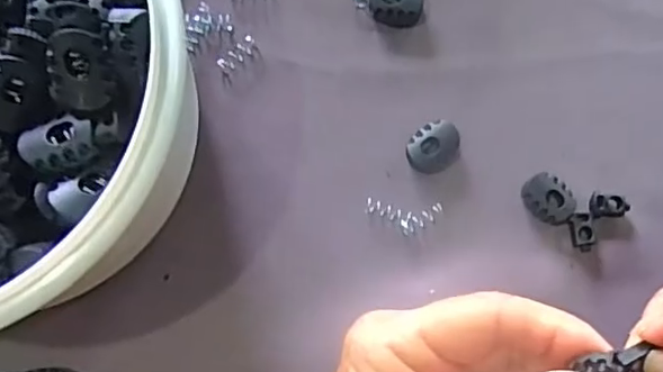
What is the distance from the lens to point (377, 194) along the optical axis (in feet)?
0.85

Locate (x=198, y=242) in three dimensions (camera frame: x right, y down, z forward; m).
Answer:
(-0.050, 0.023, 0.259)

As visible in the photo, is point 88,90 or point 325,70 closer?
point 88,90

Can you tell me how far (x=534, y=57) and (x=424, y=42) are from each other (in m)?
0.05

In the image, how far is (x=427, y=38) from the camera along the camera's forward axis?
26.9 centimetres

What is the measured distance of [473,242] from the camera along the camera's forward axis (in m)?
0.26

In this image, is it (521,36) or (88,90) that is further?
(521,36)

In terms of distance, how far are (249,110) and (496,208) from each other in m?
0.11

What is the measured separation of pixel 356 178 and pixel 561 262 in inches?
3.56

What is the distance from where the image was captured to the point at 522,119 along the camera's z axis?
10.29 inches

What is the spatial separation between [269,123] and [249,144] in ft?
0.04

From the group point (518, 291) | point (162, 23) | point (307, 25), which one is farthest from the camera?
point (307, 25)

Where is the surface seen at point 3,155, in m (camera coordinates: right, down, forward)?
(-0.092, -0.008, 0.204)

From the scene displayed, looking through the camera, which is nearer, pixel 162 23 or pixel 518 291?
pixel 162 23

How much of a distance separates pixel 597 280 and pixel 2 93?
0.700 feet

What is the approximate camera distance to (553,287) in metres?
0.25

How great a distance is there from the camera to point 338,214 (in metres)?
0.26

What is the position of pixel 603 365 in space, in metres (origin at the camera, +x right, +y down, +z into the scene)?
(0.082, 0.054, 0.179)

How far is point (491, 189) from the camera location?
258 millimetres

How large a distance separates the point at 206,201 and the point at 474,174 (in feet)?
0.35

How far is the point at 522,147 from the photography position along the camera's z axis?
0.26 metres

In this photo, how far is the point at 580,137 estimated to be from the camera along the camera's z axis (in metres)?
0.26

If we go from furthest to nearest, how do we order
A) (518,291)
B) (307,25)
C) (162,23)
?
(307,25) → (518,291) → (162,23)
